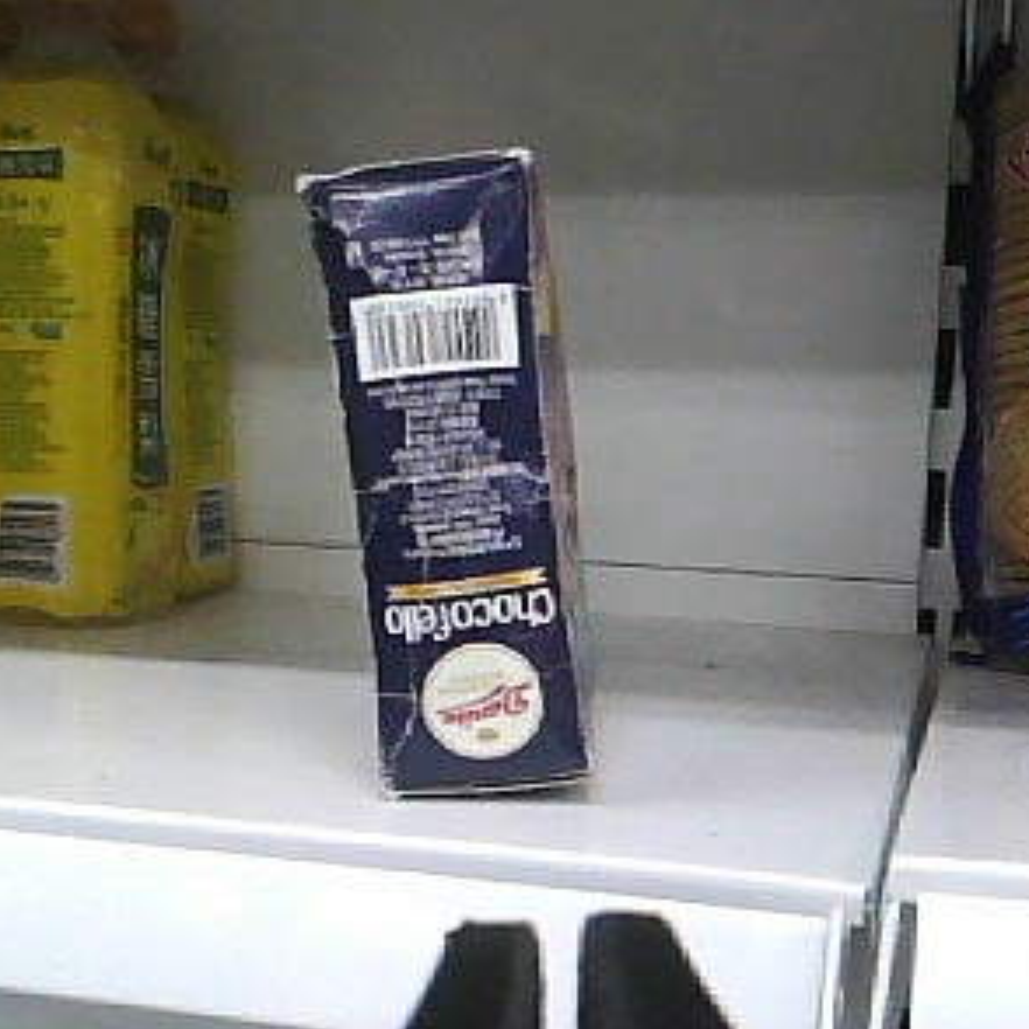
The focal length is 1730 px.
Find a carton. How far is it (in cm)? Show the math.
Pixel: (463, 460)
Edge pixels: (416, 162), (504, 793)
Size in pixels = √((504 - 416)² + (793 - 162)²) = 637 px
Physical size ≈ 12.0 cm
Depth = focal length · physical size / size in pixels = 1730 · 12.0 / 637 = 32.6 cm
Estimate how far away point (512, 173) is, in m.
0.32
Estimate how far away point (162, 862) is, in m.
0.31
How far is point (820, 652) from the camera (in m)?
0.56
